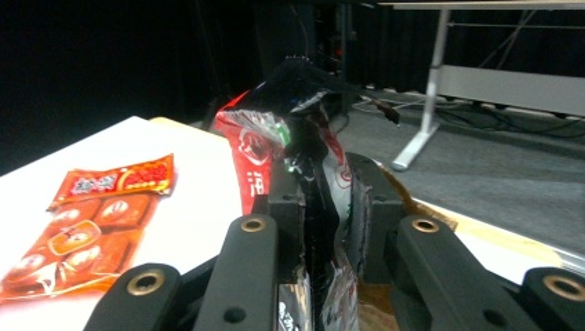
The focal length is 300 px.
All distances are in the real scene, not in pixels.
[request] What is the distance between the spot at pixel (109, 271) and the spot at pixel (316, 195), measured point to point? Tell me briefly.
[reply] Close to 330 mm.
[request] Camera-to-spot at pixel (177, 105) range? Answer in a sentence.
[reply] Its depth is about 1568 mm.
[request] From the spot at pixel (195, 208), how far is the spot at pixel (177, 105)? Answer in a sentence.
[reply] I'd say 1291 mm.
